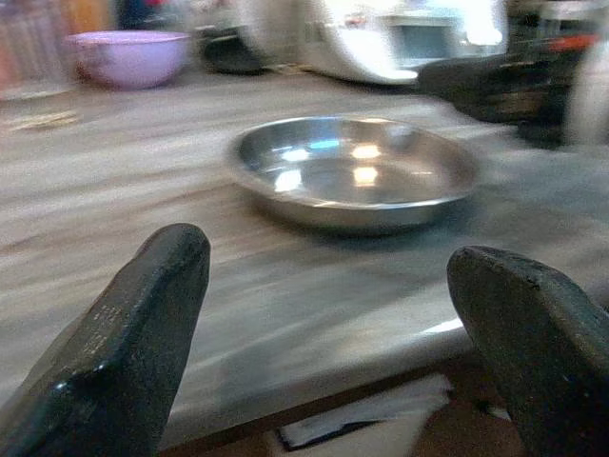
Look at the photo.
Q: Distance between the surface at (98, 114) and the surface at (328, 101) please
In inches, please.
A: 10.1 inches.
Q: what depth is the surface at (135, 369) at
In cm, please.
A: 6.2 centimeters.
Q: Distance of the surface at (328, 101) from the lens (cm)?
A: 47.4 centimeters.
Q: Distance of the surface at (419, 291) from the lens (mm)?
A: 163 millimeters.
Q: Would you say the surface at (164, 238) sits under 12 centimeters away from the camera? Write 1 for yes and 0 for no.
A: 1
